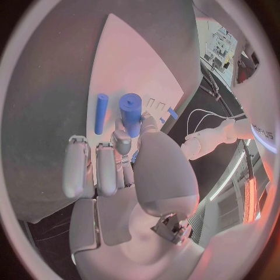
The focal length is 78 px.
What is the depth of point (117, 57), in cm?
7.3
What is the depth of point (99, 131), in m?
0.109
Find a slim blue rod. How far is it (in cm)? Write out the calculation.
Pixel: (102, 114)
Opposite edges: (98, 134), (103, 94)
Size in the image = √((103 − 98)² + (134 − 94)²) = 40 px
Physical size ≈ 4.9 cm
Depth = focal length × physical size ÷ size in the image = 78 × 4.9 ÷ 40 = 9.6 cm
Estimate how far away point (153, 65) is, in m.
0.112
